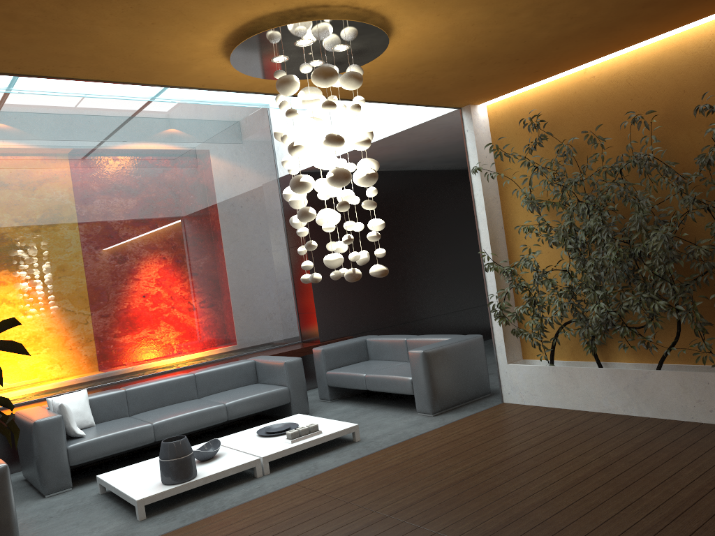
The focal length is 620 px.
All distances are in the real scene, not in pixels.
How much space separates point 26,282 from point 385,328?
4.85 m

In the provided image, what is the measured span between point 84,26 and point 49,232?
4421mm

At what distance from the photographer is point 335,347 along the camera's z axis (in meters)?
7.55

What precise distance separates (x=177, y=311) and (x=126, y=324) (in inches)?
25.6

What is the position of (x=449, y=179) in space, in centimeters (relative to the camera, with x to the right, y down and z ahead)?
(156, -150, 1053)

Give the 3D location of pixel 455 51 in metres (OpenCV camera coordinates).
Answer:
(0.71, -1.56, 4.47)

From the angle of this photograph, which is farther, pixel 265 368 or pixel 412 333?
pixel 412 333

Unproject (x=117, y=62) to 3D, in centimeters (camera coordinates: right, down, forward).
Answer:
(-146, -126, 378)

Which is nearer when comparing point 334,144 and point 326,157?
point 334,144

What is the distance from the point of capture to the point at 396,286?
9.57 m

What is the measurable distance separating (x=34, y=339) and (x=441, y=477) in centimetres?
491

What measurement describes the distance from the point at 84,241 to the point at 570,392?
558cm

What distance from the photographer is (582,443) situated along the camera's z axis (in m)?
4.64

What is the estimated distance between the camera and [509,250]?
246 inches

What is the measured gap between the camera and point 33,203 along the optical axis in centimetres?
697

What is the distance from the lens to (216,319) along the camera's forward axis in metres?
8.21

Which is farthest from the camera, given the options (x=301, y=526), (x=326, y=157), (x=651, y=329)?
(x=651, y=329)

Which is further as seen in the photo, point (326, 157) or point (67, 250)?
point (67, 250)

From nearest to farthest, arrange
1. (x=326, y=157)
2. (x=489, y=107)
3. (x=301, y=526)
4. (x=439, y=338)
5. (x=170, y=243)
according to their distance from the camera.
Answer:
1. (x=301, y=526)
2. (x=326, y=157)
3. (x=489, y=107)
4. (x=439, y=338)
5. (x=170, y=243)

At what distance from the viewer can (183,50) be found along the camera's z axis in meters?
3.74

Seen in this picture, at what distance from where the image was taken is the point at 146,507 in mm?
4625

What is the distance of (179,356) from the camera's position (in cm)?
785

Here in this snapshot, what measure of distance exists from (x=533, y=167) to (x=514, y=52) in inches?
50.4
